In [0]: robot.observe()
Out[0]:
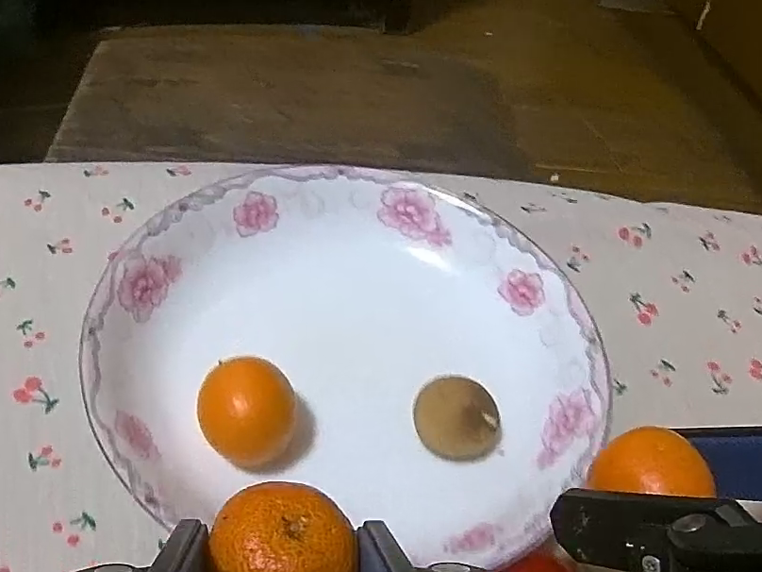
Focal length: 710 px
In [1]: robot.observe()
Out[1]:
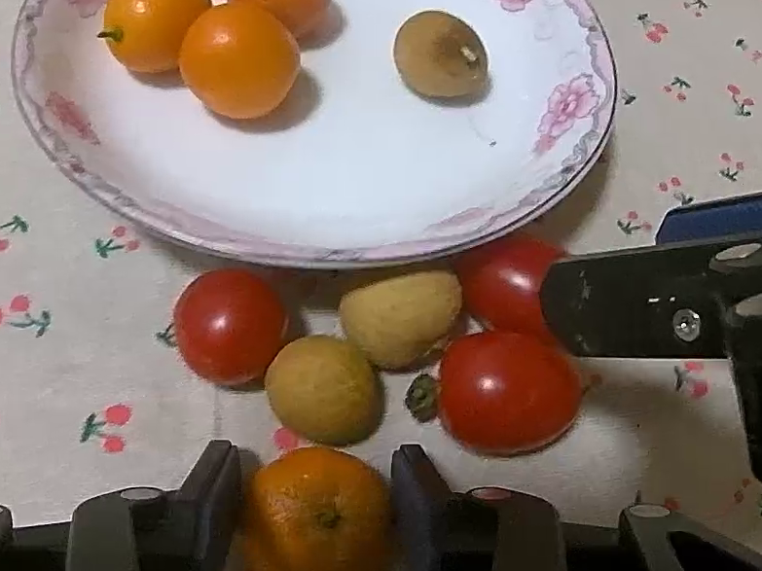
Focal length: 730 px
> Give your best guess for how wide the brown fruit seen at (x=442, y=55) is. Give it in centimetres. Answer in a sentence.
It measures about 2.9 centimetres.
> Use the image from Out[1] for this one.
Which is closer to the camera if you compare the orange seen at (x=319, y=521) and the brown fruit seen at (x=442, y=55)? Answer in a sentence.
It looks like the orange is nearer.
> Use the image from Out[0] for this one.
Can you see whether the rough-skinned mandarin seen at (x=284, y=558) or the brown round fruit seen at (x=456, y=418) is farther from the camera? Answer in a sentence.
The brown round fruit is farther.
